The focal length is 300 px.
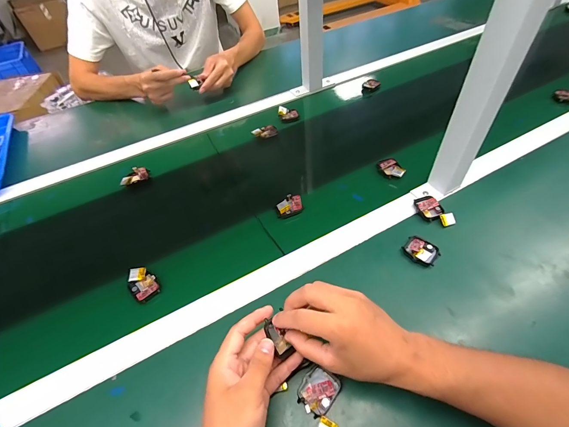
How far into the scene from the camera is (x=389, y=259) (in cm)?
44.6

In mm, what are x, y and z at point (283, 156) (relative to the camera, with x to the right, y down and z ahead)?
(-3, -205, 1067)

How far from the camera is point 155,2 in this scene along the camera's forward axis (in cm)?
78.0

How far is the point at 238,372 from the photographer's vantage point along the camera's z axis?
309 mm

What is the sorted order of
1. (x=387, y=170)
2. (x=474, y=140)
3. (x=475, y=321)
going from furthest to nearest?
(x=387, y=170) > (x=474, y=140) > (x=475, y=321)

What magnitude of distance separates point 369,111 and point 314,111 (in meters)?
0.15

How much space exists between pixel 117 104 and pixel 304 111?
0.50 m

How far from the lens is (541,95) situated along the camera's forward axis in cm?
64.2

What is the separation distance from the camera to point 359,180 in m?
0.57

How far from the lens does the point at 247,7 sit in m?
0.89

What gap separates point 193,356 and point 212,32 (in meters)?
0.92

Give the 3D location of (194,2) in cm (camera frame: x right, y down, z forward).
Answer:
(-25.1, -58.8, 82.6)

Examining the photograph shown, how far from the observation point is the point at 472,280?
0.41m

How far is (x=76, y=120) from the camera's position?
0.77m

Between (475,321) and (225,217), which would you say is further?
(225,217)

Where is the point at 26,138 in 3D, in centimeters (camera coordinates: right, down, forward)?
(-62.2, -18.3, 73.2)

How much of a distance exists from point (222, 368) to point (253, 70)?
37.23 inches

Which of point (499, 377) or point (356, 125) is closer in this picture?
point (499, 377)

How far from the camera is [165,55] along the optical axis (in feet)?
2.93

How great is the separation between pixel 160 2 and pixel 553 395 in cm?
104.9

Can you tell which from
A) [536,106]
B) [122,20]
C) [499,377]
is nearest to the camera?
[499,377]

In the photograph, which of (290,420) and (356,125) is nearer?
(290,420)

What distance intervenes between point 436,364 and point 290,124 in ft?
1.81
